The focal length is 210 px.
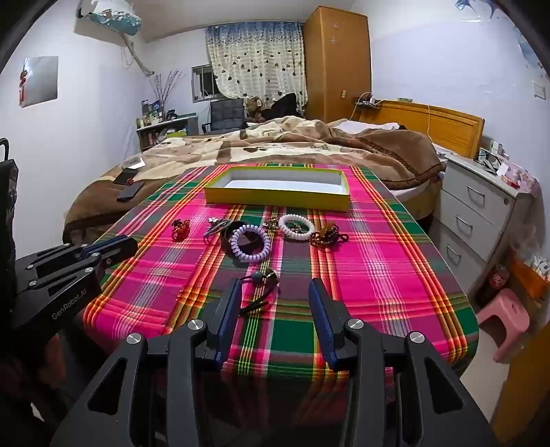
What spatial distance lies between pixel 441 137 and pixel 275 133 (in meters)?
1.181

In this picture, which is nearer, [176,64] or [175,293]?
[175,293]

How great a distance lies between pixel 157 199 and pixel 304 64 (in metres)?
2.775

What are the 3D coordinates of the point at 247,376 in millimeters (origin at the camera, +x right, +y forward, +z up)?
(-22, 144, -120)

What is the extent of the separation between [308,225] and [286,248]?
6.0 cm

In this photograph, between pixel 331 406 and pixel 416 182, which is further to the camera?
pixel 416 182

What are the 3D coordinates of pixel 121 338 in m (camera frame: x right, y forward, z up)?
(-0.160, 0.159, -0.113)

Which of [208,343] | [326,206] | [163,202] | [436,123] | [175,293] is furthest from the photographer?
[436,123]

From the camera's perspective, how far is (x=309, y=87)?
2.189 m

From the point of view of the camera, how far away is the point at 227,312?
8.6cm

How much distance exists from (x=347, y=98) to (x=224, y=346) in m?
2.398

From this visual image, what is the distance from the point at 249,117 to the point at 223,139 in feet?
4.542

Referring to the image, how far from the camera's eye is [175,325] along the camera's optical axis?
0.592 ft

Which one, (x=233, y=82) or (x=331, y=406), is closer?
(x=331, y=406)

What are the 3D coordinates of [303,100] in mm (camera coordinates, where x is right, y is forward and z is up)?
(390, 2404, 1730)

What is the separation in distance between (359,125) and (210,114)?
1.875 metres

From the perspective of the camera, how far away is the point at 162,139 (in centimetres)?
218.6

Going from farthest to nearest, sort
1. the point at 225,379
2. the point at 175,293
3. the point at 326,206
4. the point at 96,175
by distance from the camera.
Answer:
1. the point at 96,175
2. the point at 326,206
3. the point at 175,293
4. the point at 225,379

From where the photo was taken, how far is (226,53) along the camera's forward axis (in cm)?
200.0

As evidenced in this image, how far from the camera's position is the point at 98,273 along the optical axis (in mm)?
107

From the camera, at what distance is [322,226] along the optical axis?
1.072ft

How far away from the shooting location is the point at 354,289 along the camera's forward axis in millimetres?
217

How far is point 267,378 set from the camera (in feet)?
0.469
